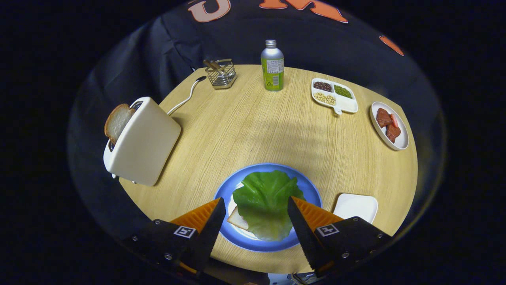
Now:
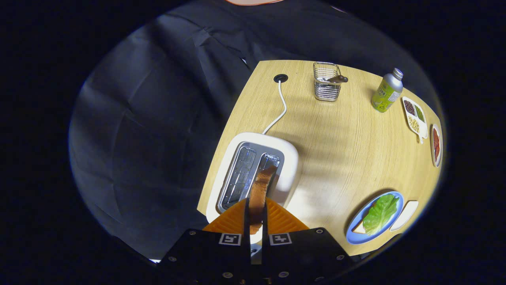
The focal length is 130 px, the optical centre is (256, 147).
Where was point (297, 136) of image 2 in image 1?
[187, 114]
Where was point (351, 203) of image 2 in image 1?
[218, 174]
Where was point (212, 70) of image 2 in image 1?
[165, 74]
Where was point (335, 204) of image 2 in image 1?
[200, 173]
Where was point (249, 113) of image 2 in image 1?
[168, 103]
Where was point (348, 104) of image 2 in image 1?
[240, 89]
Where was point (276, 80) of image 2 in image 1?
[196, 80]
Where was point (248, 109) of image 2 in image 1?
[169, 101]
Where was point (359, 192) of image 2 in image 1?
[228, 161]
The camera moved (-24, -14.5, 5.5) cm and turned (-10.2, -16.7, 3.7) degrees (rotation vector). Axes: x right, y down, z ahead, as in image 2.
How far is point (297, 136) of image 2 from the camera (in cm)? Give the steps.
Same point in image 1: (187, 114)
Lens distortion: too large to triangulate
Depth ≈ 34.7 cm
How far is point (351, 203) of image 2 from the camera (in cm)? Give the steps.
Same point in image 1: (218, 174)
Lens distortion: too large to triangulate
Depth ≈ 23.4 cm
